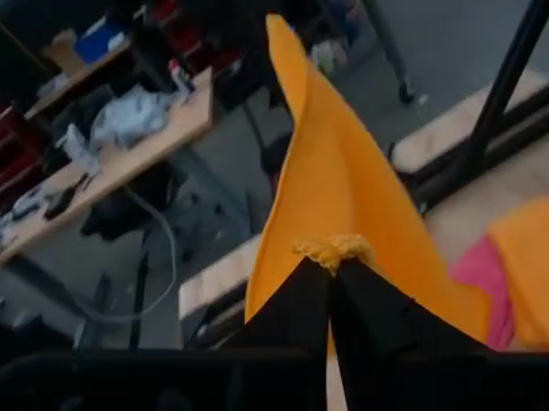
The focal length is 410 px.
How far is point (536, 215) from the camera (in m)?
0.474
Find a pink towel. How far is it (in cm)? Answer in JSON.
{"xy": [479, 273], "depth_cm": 46.9}
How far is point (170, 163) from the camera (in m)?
2.477
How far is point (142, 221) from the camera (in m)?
2.453
